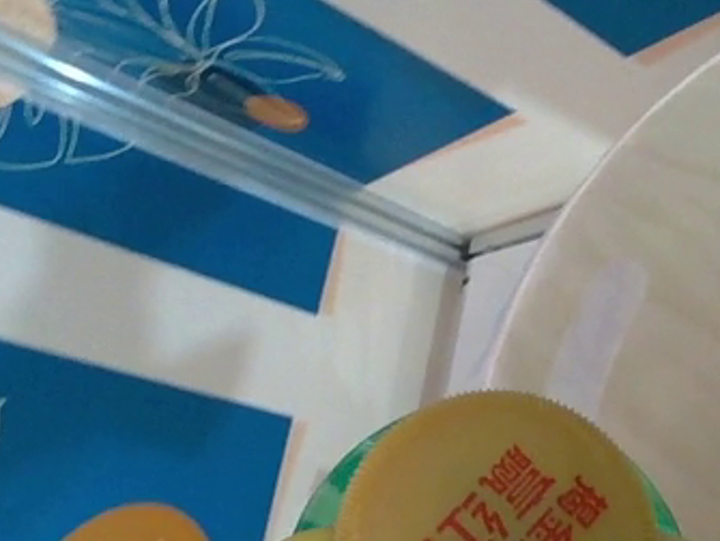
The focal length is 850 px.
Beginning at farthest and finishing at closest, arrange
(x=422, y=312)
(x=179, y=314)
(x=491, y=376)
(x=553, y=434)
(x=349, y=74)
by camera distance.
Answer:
(x=422, y=312) > (x=179, y=314) > (x=349, y=74) > (x=491, y=376) > (x=553, y=434)

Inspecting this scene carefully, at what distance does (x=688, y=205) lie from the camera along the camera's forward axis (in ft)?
1.03

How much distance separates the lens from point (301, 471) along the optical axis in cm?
86.1

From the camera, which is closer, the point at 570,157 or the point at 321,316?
the point at 570,157

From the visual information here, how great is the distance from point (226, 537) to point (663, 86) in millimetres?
560

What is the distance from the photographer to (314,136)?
827mm

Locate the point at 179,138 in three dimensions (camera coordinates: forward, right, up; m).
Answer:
(0.839, -0.169, 0.126)

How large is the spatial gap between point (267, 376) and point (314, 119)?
25.8cm

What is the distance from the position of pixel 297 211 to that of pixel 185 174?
0.394 ft

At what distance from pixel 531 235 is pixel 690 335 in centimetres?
51.8

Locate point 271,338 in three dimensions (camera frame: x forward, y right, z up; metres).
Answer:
(0.869, -0.086, -0.068)

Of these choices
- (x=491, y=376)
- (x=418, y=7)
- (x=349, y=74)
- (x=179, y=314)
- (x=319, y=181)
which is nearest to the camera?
(x=491, y=376)

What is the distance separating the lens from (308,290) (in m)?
0.90

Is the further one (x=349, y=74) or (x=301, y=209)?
(x=301, y=209)

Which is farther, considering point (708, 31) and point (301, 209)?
point (301, 209)

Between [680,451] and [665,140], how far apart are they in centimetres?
13.7

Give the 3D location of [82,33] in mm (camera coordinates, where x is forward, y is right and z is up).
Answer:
(746, -228, 198)

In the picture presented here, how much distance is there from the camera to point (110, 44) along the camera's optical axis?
751mm

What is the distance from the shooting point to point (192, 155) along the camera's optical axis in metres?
0.85

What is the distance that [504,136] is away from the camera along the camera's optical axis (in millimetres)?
740

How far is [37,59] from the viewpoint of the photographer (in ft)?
2.55

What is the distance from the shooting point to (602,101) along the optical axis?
2.138 feet
